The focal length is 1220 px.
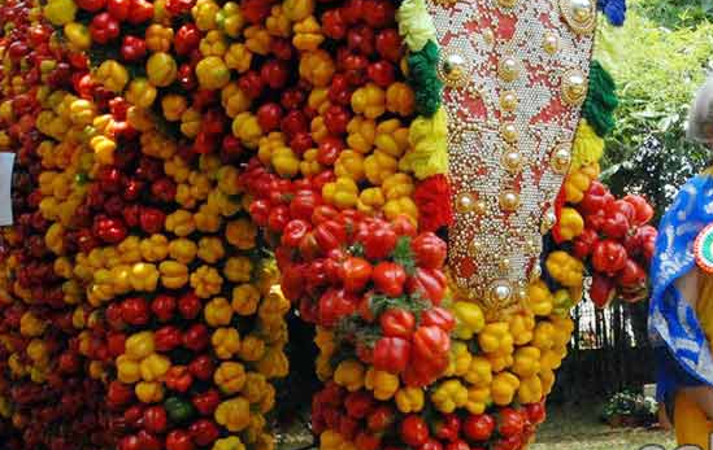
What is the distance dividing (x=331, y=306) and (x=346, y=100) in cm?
45

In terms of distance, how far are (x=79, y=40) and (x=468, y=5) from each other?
921 mm

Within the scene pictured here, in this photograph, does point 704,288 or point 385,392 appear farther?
point 704,288

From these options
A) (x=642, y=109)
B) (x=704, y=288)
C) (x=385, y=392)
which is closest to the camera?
(x=385, y=392)

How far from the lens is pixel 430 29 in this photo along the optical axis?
2235 mm

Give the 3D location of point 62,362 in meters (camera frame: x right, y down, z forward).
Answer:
(-0.74, 0.35, 3.18)

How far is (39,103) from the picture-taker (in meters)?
3.28

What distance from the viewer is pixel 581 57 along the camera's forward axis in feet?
8.11

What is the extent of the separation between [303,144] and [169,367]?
672 mm

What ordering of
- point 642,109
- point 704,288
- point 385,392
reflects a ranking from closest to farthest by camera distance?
point 385,392
point 704,288
point 642,109

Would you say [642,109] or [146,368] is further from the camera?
[642,109]

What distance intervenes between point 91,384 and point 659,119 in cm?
546

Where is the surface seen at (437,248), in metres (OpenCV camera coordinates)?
(0.14, 0.04, 2.12)

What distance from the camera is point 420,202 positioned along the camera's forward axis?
7.33ft

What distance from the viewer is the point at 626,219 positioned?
8.38 ft

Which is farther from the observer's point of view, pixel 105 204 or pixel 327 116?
pixel 105 204

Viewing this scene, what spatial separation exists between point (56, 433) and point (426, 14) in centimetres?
175

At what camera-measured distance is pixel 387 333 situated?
2014 mm

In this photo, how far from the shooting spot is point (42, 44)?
3379 millimetres

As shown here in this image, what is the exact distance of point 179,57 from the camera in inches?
106

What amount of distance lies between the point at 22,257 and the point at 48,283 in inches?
5.1

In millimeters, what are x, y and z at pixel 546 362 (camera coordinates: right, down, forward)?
(379, 275, 2427)

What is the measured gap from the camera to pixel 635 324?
10.3m
